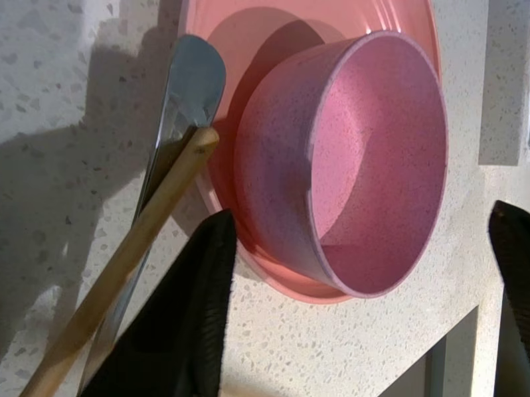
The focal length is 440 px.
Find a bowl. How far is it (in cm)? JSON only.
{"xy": [354, 159], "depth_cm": 24.3}
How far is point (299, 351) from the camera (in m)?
0.245
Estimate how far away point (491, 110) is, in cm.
41.5
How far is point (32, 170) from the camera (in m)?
0.131
